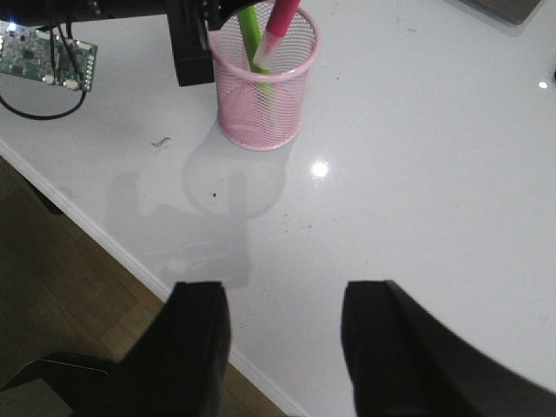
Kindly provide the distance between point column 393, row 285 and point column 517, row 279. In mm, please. 304 millimetres
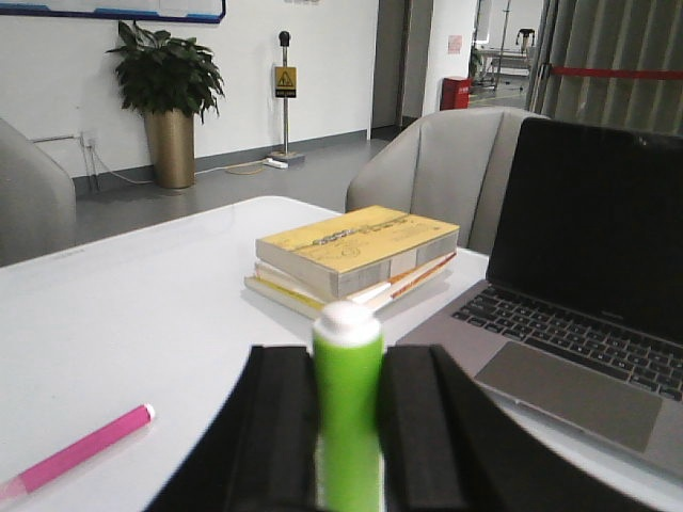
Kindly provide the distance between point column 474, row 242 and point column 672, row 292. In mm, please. 533 millimetres
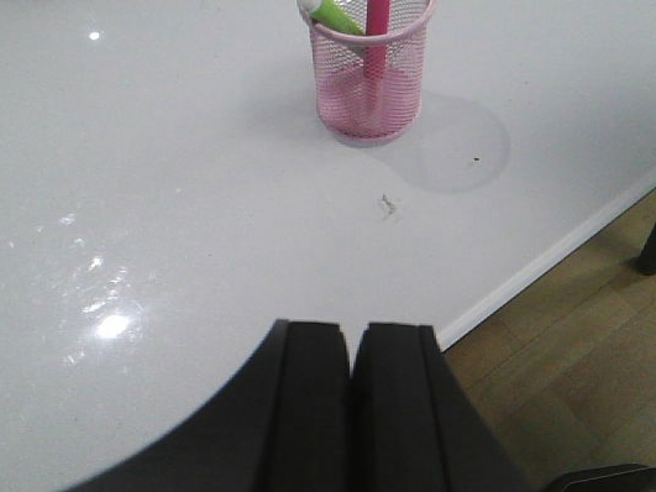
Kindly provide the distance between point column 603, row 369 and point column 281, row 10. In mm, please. 934 millimetres
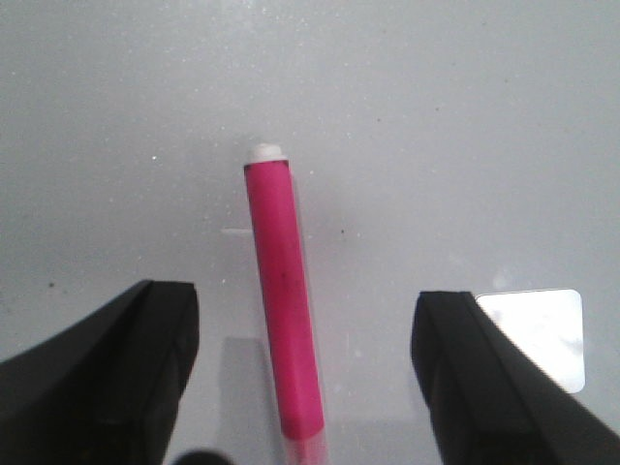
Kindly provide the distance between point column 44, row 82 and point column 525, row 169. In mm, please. 175 millimetres
